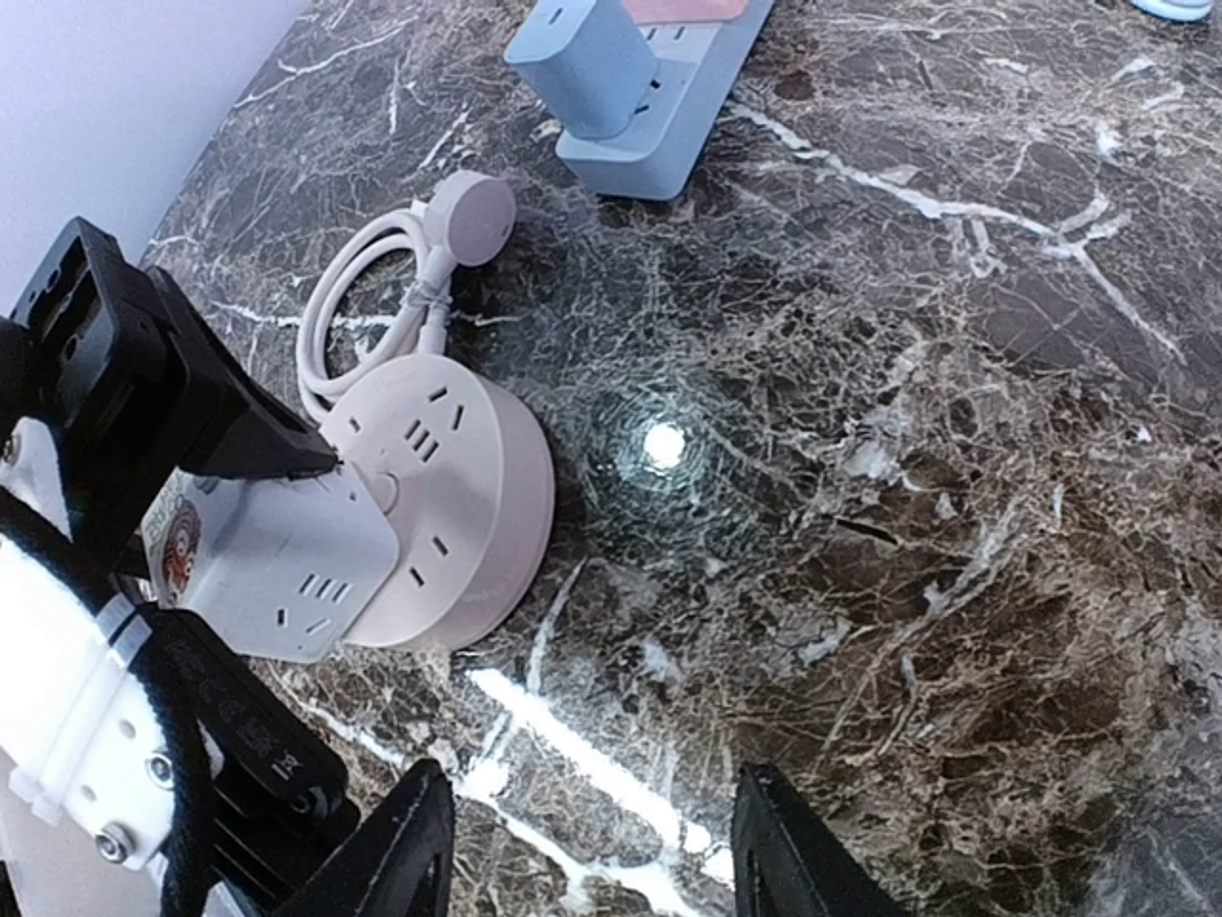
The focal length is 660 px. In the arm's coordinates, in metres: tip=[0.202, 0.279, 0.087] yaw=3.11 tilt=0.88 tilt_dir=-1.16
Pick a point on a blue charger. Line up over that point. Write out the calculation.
Blue charger: pixel (634, 90)
Going straight down, the gripper lands at: (737, 741)
Error right in the image ≈ -0.007 m
Error up in the image ≈ 0.204 m
Image right, in the arm's axes = (cos(yaw), sin(yaw)) = (cos(3.11), sin(3.11)) = (-1.000, 0.032)
Image up, in the arm's axes = (-sin(yaw), cos(yaw)) = (-0.032, -1.000)
Move = error right · image right + error up · image up = -0.007 · (-1.000, 0.032) + 0.204 · (-0.032, -1.000) = (0.000, -0.204) m
New position = tip + move = (0.202, 0.279) + (0.000, -0.204) = (0.202, 0.075) m
Length of the move = √(0.000² + (-0.204)²) = 0.204 m
Already lined up (within 0.02 m)? 0.204 ≥ 0.02, so no
